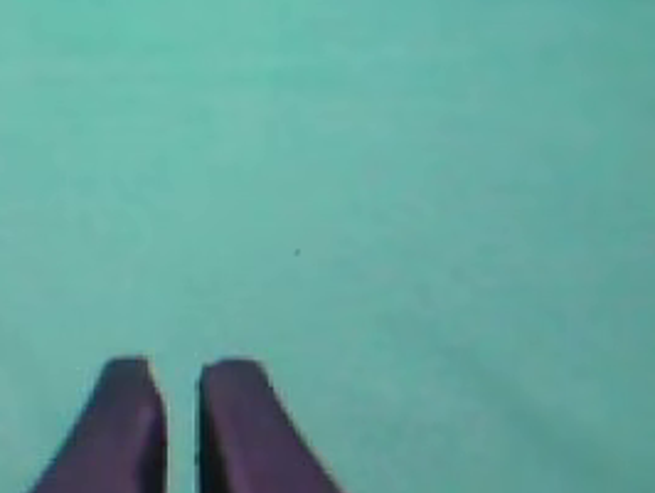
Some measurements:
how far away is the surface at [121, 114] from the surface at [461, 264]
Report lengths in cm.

Around 11.8 cm.

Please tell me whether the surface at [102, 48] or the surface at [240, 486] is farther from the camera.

The surface at [102, 48].

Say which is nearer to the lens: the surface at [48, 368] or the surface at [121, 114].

The surface at [48, 368].

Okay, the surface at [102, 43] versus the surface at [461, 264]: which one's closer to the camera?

The surface at [461, 264].

